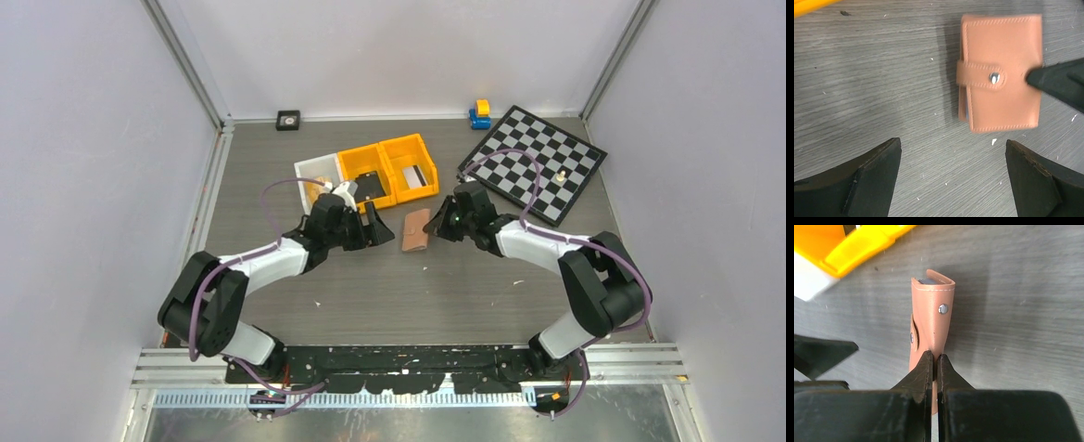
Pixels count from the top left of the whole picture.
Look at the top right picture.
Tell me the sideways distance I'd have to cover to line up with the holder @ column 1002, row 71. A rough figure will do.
right 5 cm

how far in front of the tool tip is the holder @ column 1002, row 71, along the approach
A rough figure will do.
8 cm

